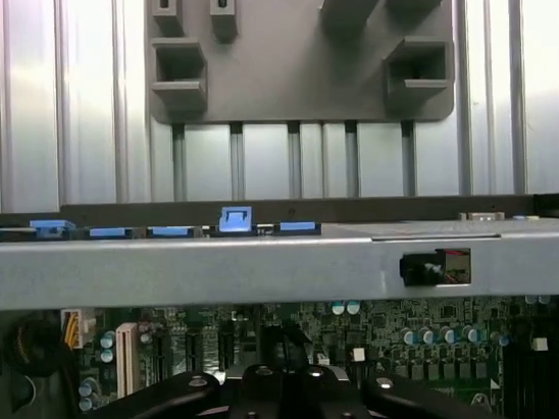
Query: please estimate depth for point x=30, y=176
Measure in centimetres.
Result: 26.5 cm
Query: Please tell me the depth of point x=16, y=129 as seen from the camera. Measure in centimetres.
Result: 26.5 cm
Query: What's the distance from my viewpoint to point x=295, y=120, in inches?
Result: 11.0 in
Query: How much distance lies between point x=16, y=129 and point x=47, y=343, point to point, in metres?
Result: 0.150 m
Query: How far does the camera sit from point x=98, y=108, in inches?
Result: 10.6 in
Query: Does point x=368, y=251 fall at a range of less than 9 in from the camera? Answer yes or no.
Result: yes
